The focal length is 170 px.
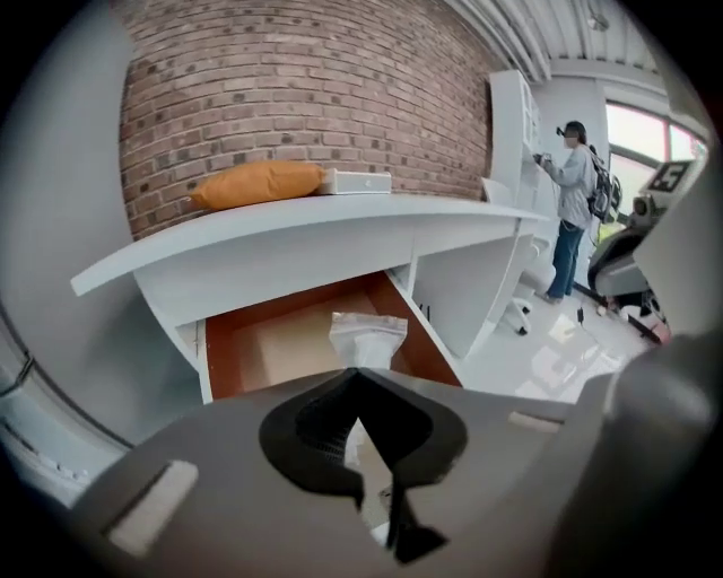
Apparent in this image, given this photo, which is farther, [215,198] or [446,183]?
[446,183]

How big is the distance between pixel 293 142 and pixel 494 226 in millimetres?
709

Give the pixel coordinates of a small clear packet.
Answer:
[366,339]

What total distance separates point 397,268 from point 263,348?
265mm

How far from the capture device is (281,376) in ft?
0.80

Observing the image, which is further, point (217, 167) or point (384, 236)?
point (217, 167)

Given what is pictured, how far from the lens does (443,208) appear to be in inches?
5.77

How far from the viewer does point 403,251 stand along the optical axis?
0.750ft

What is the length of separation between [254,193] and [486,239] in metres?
0.62

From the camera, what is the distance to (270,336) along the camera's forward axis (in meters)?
0.28

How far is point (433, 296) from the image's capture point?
2.925ft

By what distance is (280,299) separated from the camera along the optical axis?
287 mm

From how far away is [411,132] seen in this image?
68.0 centimetres

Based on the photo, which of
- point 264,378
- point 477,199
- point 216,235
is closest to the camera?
point 216,235

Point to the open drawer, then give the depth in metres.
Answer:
[228, 339], 0.231 metres

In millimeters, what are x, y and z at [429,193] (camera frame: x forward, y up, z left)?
(920, 571, -430)

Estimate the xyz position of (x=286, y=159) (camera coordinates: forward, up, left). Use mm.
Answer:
(512, 469, 268)

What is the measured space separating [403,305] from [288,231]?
0.634ft

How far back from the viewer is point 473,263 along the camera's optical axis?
63.1 cm
